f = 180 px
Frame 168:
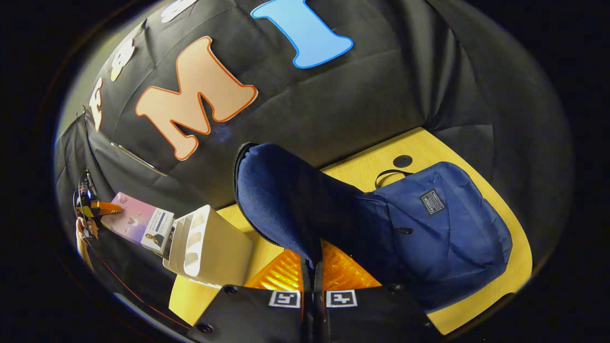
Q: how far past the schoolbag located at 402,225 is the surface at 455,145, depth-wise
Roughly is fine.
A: 0.19m
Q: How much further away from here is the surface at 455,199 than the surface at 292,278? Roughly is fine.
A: 0.12m
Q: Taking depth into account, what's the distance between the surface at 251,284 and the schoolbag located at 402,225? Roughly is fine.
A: 0.25m
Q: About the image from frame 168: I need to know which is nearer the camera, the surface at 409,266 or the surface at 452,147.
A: The surface at 409,266
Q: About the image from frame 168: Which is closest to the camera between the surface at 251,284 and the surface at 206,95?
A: The surface at 251,284
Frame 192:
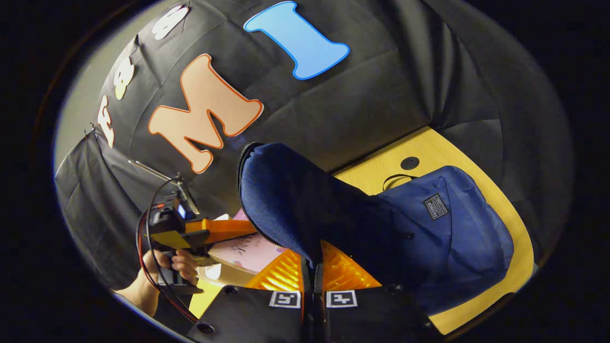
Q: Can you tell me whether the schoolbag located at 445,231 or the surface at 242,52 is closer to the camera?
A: The schoolbag located at 445,231
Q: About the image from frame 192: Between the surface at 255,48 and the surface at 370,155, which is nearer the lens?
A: The surface at 255,48
